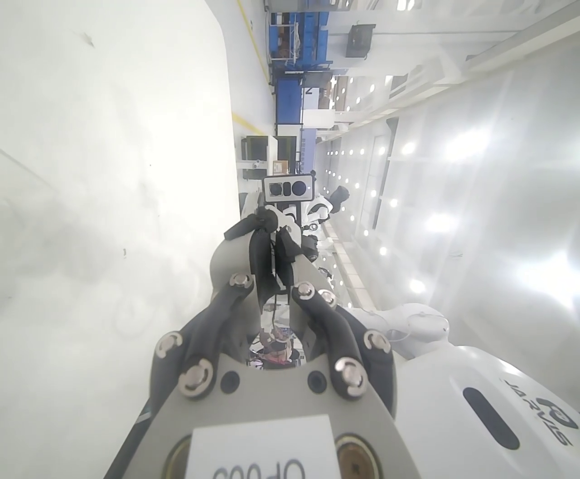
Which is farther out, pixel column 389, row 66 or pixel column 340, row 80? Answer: pixel column 340, row 80
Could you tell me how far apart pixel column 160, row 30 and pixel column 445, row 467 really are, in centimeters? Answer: 71
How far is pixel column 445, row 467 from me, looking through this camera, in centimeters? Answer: 26
